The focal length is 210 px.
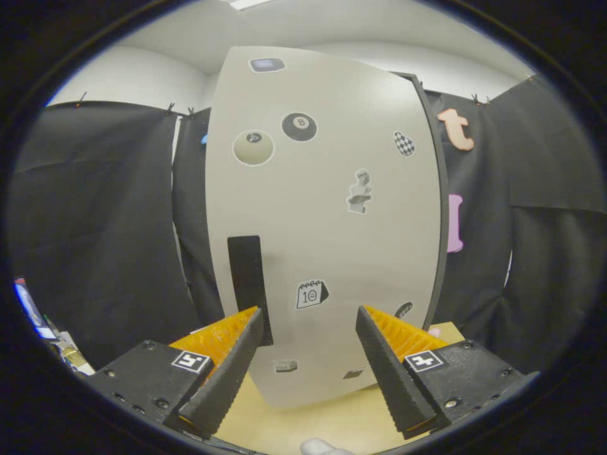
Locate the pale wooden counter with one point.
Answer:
[298,423]

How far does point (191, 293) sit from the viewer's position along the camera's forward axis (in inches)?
39.04

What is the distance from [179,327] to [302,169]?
1.159 m

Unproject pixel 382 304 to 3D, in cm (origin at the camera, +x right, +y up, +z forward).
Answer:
(11.7, -12.9, 27.0)

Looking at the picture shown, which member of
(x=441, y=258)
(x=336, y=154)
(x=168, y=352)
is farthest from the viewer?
(x=441, y=258)

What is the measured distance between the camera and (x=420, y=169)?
26.5 cm

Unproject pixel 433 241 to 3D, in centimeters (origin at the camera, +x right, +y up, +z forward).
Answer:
(21.1, -2.4, 28.9)

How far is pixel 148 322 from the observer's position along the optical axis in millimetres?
717

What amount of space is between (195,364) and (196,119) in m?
1.409

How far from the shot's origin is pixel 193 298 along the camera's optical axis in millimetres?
992

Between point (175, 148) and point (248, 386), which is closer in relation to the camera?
point (248, 386)

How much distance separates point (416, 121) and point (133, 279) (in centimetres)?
119.4

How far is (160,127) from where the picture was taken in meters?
0.826

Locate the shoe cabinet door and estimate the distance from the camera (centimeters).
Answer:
(330, 240), 23.1 centimeters

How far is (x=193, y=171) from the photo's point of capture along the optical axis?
3.186 ft

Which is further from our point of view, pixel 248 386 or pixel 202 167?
pixel 202 167

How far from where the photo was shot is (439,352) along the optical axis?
2.57 inches

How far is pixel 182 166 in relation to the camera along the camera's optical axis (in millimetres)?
983

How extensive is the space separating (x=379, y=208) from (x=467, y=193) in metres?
0.813
